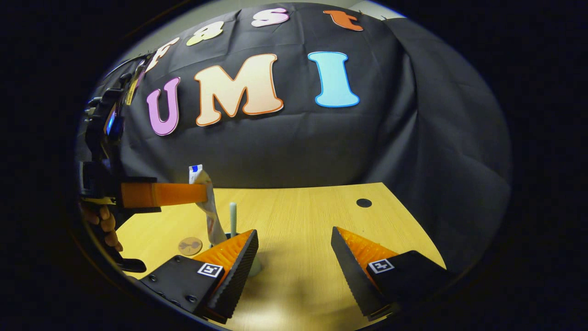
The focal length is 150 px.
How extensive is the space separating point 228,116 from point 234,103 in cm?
6.7

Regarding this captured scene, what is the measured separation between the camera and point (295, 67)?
45.4 cm

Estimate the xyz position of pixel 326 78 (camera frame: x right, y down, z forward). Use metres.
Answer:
(0.124, -0.400, 0.463)

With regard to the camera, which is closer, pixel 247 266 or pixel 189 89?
pixel 247 266

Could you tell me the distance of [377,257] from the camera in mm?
78

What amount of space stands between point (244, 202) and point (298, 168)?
272 mm

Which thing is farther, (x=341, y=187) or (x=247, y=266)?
(x=341, y=187)

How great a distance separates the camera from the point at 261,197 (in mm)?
568

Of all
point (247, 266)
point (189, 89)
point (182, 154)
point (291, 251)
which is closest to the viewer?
point (247, 266)

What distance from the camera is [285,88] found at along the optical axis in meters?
0.49

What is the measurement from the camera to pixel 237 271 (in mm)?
72

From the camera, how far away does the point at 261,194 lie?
59.3 centimetres

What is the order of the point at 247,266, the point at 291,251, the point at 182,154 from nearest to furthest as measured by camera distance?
the point at 247,266 < the point at 291,251 < the point at 182,154

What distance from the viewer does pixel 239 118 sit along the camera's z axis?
1.756ft

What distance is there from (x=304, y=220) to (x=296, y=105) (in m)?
0.46

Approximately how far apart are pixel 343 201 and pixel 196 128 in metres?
0.71

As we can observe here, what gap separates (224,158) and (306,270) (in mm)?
578

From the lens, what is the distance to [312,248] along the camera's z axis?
1.002 feet

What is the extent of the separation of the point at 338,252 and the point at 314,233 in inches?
10.38

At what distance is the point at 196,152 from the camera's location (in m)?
0.59

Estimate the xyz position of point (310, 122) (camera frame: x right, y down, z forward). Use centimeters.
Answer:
(6.2, -20.3, 53.6)

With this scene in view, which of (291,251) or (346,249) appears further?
(291,251)

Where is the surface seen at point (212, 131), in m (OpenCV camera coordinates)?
(-0.356, -0.188, 0.553)
